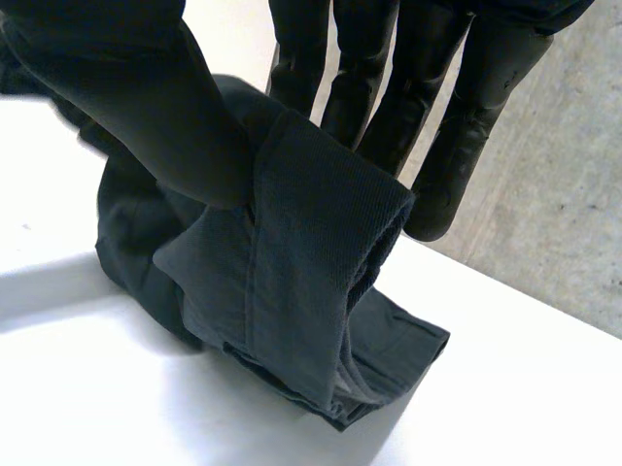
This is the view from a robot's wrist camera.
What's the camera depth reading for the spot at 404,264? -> 63.4 cm.
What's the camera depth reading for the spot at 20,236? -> 41.8 cm.
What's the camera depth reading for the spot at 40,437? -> 25.6 cm.
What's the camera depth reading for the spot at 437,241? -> 74.3 cm.
